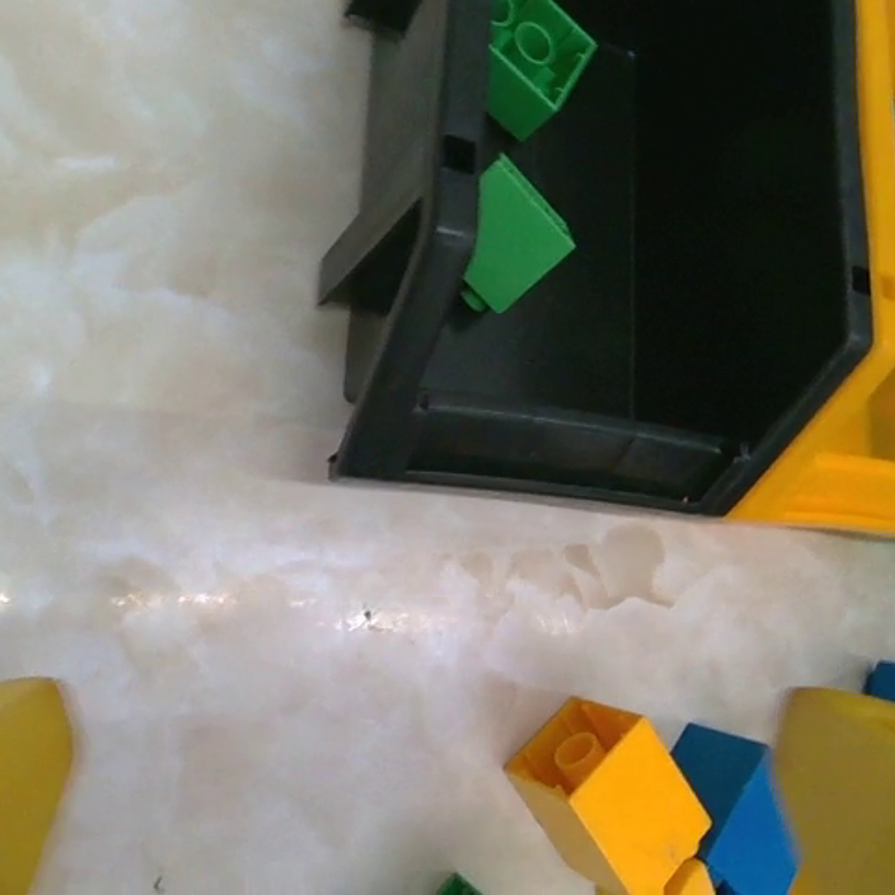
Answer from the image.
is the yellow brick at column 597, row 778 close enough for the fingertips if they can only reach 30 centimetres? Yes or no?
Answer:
yes
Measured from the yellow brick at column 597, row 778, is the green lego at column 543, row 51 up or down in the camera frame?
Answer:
up
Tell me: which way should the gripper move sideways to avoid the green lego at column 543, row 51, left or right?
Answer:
left
